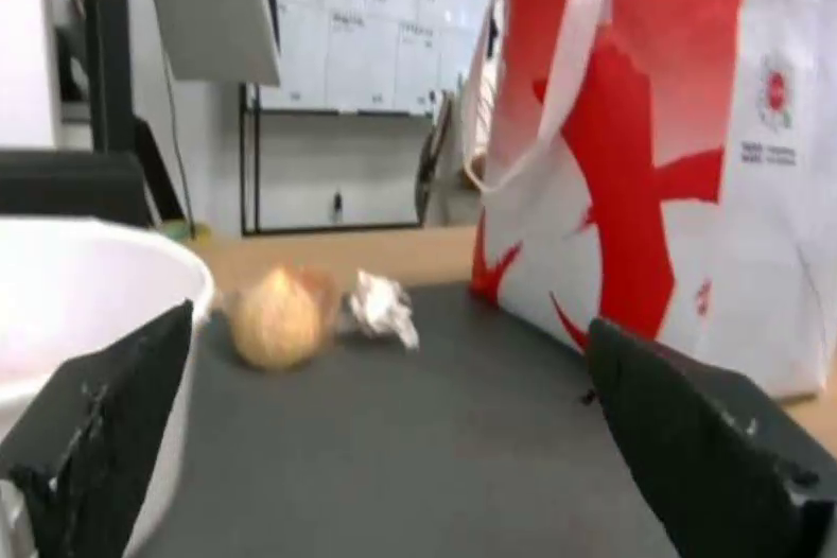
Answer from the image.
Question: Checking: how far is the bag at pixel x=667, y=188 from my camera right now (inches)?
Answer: It's roughly 14.7 in from the lens.

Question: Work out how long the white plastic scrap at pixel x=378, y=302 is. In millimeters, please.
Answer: I'd guess 59 mm.

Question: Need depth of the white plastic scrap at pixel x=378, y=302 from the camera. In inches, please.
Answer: It's 18.0 in away.

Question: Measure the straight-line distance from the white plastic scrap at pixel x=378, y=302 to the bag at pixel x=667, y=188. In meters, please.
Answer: My estimate is 0.231 m.

